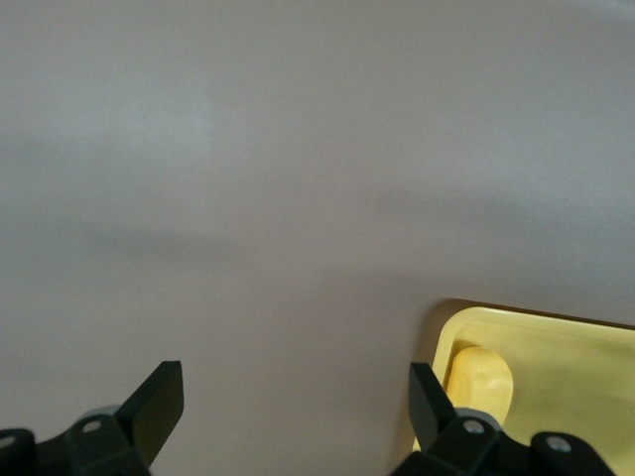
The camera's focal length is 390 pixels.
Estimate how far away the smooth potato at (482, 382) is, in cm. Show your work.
True size ≈ 6.6 cm
Edge pixels: (450, 369), (512, 394)
Size in the image = √((512 − 450)² + (394 − 369)²) = 67 px
Distance = focal length × true size ÷ size in the image = 390 × 6.6 ÷ 67 = 38.4 cm
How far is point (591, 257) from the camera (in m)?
0.393
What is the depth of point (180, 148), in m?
0.394
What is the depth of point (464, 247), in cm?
39.9
